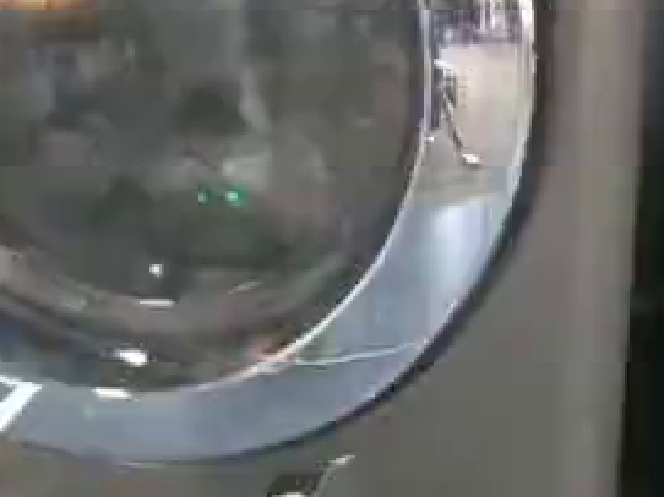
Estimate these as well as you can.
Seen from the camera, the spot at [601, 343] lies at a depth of 58 centimeters.
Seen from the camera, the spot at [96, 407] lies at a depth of 57 centimeters.
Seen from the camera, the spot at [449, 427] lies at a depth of 60 centimeters.
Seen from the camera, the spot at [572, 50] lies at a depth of 53 centimeters.
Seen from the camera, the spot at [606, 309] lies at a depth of 57 centimeters.
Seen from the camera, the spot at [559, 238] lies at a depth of 56 centimeters.
